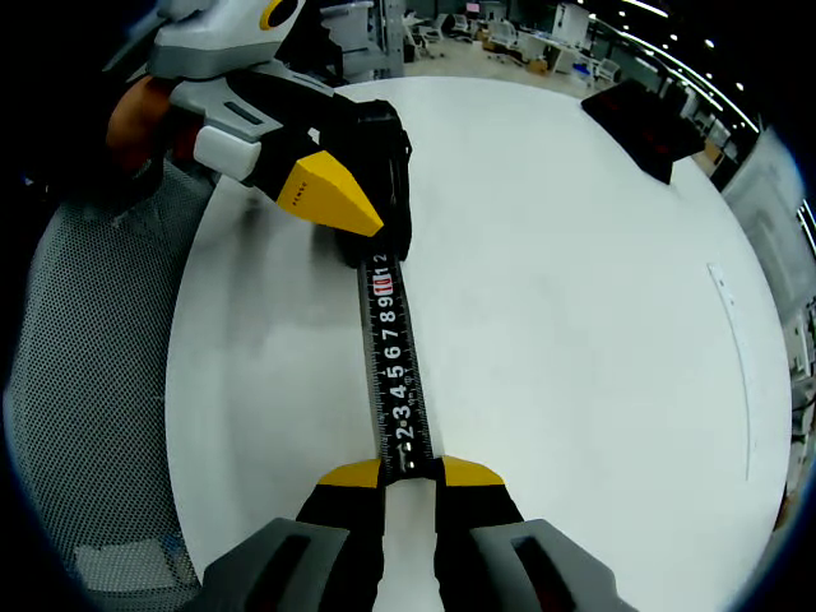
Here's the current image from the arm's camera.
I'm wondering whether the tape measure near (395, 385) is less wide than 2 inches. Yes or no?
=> Yes.
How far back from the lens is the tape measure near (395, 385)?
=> It's 4.7 inches away.
